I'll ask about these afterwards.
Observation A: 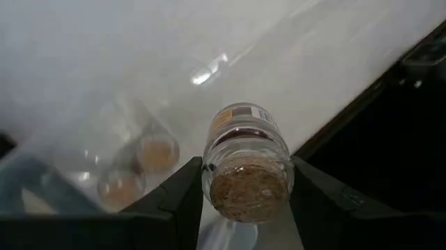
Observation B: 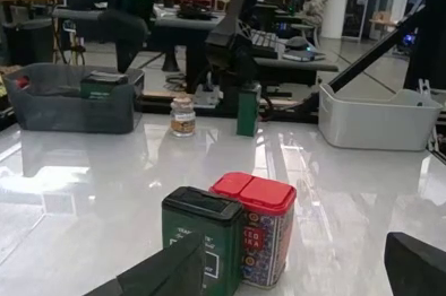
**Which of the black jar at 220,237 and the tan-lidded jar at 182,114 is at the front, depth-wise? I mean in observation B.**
black jar

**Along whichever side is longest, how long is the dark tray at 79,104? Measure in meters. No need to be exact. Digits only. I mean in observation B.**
0.19

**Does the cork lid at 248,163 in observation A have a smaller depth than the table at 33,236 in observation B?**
yes

